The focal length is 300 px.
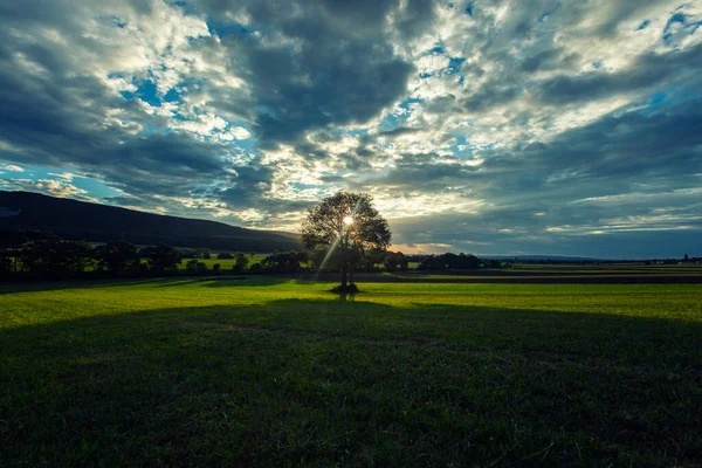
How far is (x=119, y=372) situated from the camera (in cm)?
652

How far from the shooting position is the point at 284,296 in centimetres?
3738

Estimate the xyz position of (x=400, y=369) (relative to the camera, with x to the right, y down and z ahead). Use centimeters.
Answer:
(112, 303, 680)

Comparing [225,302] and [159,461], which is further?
[225,302]

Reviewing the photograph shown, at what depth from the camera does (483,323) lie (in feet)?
44.3

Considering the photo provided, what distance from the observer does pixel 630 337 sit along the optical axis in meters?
9.75

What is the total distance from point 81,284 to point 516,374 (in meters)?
71.5

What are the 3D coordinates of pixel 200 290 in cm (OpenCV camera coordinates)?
(-2211, 834, 4456)

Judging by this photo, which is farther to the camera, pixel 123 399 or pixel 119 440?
pixel 123 399

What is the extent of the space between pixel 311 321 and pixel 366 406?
31.3 ft

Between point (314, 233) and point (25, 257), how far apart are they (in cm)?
6493

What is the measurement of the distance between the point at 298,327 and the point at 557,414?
9.38 meters

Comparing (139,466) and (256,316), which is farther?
(256,316)

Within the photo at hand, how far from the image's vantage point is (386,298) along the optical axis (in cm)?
3478

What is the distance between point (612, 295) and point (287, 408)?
40288mm

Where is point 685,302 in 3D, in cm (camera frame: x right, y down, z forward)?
(2547, 522, 2311)

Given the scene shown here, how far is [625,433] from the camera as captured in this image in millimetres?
4176

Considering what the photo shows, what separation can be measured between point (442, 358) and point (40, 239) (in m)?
103

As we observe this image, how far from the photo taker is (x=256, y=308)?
2020cm

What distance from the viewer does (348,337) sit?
10.3 metres

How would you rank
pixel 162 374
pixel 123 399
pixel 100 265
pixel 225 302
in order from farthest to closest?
pixel 100 265 > pixel 225 302 > pixel 162 374 > pixel 123 399

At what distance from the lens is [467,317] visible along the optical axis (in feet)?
52.3

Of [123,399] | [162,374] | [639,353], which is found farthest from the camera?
[639,353]
